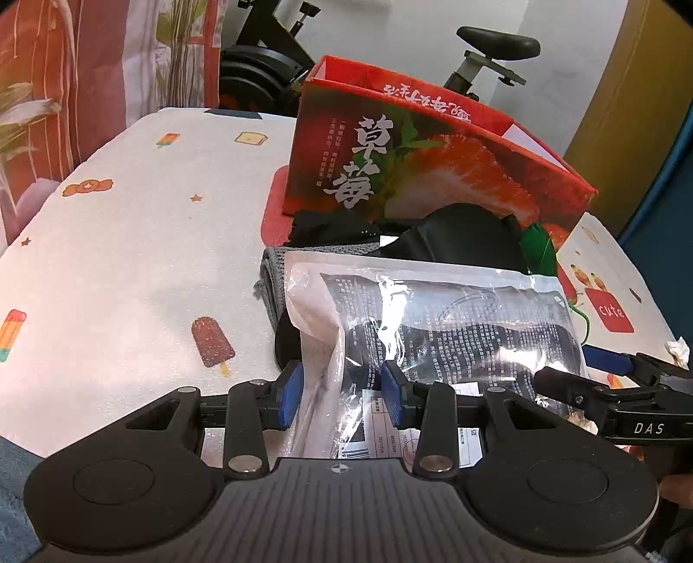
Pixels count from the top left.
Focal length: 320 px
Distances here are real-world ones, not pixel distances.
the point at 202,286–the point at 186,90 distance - 53.9 centimeters.
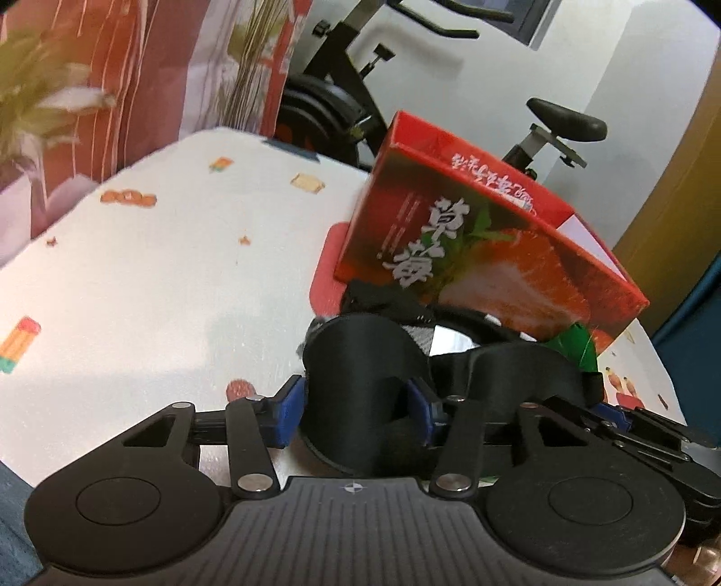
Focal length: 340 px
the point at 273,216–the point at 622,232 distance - 81.4 centimeters.
